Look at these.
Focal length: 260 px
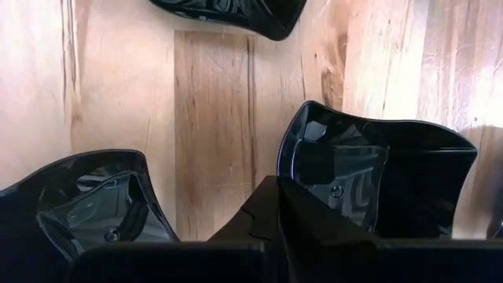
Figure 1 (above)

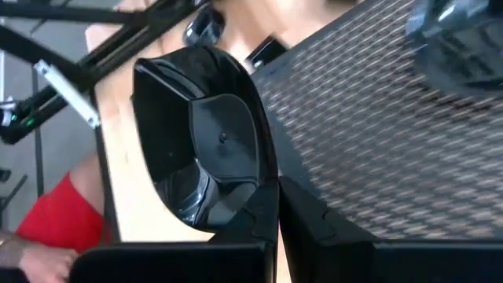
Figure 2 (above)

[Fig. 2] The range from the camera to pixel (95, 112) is fifty-five centimetres.
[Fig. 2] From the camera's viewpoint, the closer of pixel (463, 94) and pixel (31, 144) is pixel (463, 94).
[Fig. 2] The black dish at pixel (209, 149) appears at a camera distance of fourteen centimetres.
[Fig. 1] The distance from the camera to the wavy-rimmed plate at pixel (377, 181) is thirteen centimetres.
